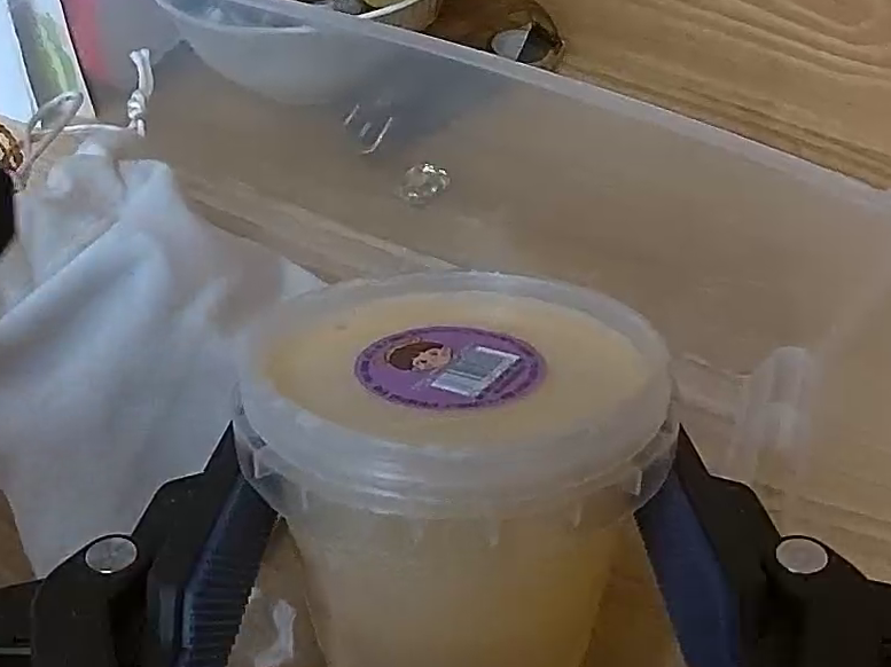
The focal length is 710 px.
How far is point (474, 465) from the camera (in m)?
0.079
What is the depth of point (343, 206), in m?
0.217
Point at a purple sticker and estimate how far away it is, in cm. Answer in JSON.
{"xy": [439, 368], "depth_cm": 10.3}
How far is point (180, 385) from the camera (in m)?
0.137
